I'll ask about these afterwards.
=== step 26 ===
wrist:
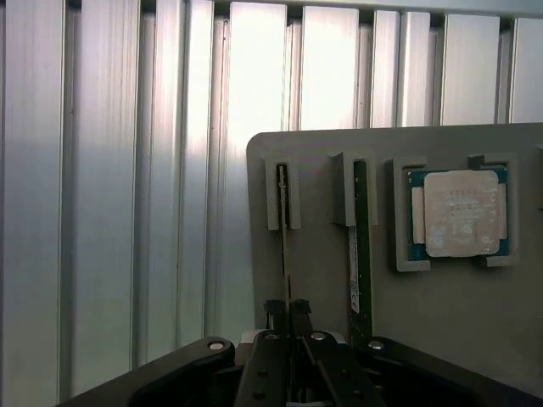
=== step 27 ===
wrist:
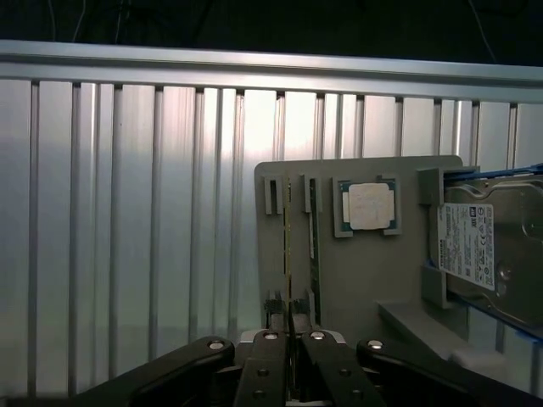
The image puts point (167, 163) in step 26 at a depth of 18.2cm.
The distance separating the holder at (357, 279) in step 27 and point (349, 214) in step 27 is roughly 6.6cm.
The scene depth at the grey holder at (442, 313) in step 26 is 17.8cm.
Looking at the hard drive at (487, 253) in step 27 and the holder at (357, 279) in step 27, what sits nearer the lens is the hard drive.
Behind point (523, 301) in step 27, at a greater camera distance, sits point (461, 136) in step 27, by 12.7cm.
